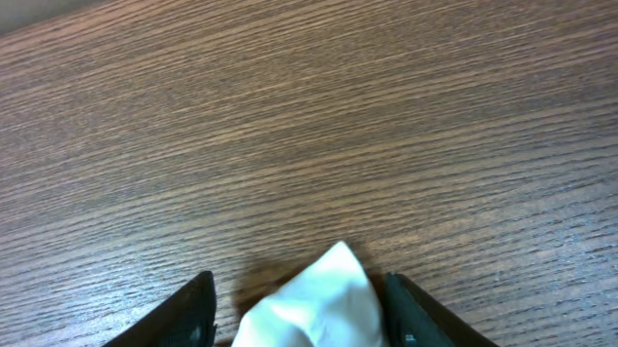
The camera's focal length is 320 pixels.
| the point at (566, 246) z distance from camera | 99 millimeters |
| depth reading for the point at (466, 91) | 116 millimeters |
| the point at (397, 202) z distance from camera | 109 millimeters |
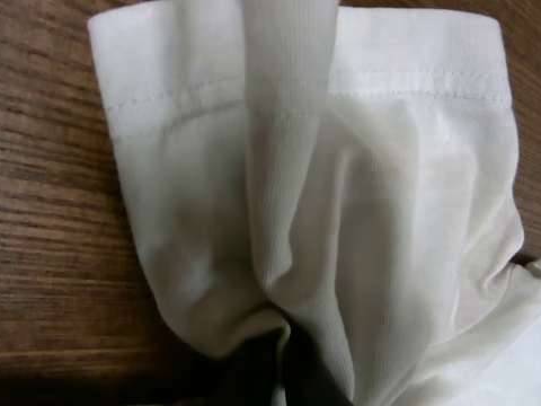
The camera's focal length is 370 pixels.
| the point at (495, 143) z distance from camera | 117 millimeters |
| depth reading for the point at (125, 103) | 75 millimeters |
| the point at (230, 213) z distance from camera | 86 millimeters |
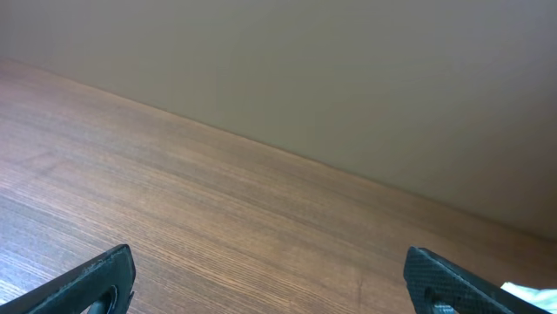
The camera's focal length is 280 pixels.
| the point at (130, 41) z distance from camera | 624 millimeters |
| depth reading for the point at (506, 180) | 551 millimeters |
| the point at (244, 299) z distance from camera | 285 millimeters |
